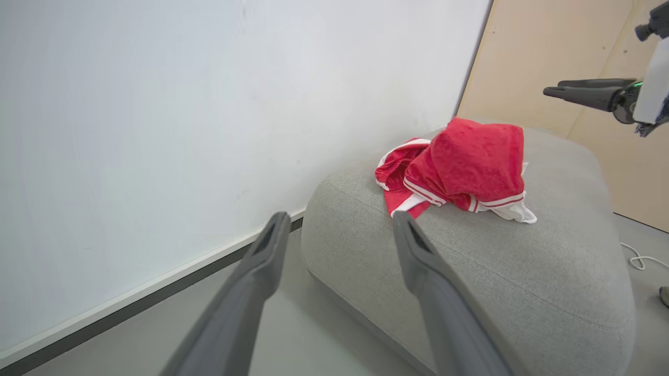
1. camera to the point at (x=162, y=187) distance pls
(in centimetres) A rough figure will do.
Roughly 50 centimetres.
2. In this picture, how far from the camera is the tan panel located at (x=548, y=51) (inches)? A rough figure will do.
Estimated at 44 inches.
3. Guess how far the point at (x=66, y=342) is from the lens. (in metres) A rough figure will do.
Approximately 0.47 metres.
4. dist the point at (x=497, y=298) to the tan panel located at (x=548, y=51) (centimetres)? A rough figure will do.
135 centimetres
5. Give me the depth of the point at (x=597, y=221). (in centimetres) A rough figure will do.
Maybe 42 centimetres.
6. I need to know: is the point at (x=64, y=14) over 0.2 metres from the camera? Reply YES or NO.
YES
